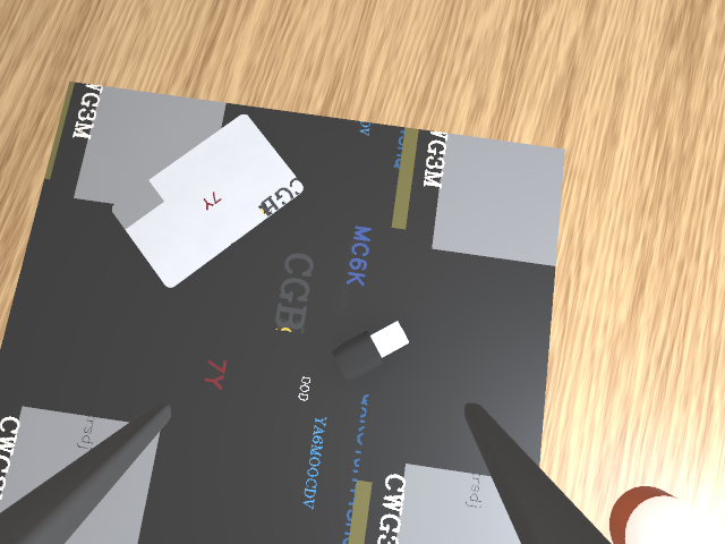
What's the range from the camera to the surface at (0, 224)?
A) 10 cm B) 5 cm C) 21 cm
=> C
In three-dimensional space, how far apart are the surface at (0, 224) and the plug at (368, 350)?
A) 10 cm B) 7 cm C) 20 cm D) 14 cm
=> C
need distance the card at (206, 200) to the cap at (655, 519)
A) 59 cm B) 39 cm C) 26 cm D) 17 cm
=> C
